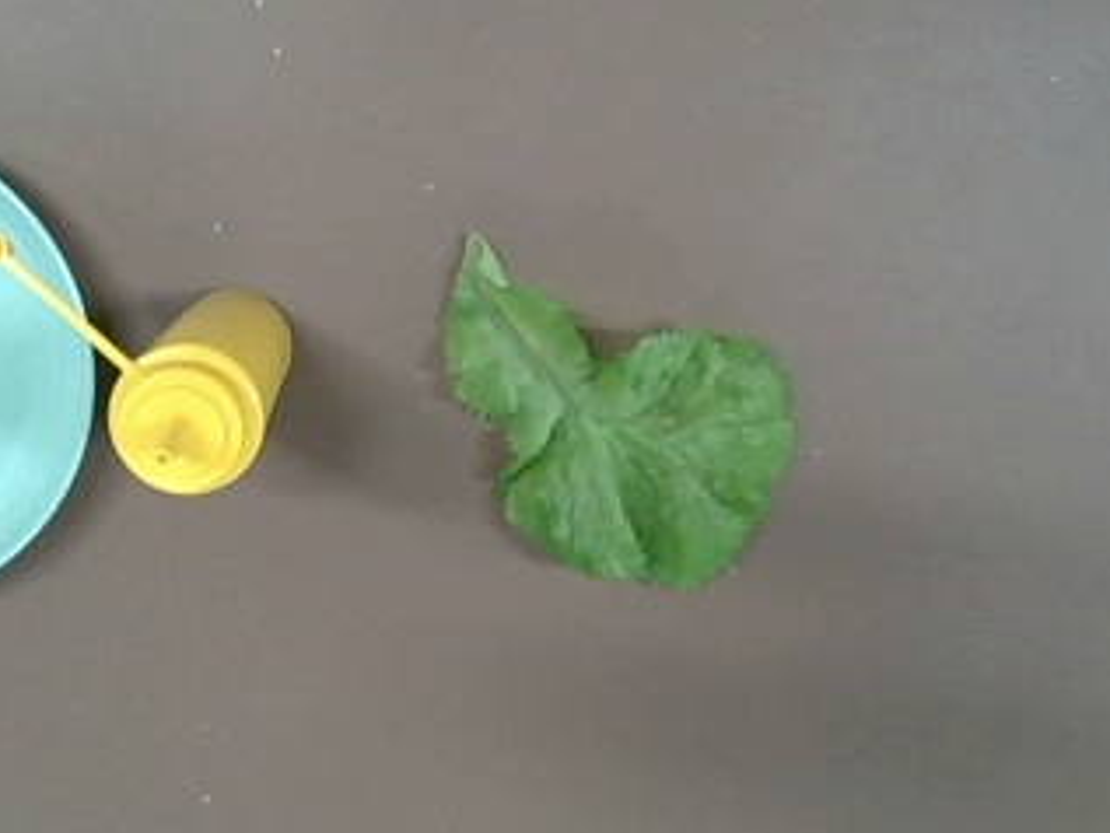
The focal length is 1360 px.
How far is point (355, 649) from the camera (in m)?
0.582
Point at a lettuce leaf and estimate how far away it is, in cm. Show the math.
Location: (618, 439)
Opposite edges: (446, 371), (772, 498)
Span in pixels = sqrt((772 - 446)**2 + (498 - 371)**2) = 350 px
Real span ~ 14.6 cm
Depth = focal length * real span / span in pixels = 1360 * 14.6 / 350 = 56.7 cm
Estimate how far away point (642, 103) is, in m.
0.541
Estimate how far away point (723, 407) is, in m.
0.555
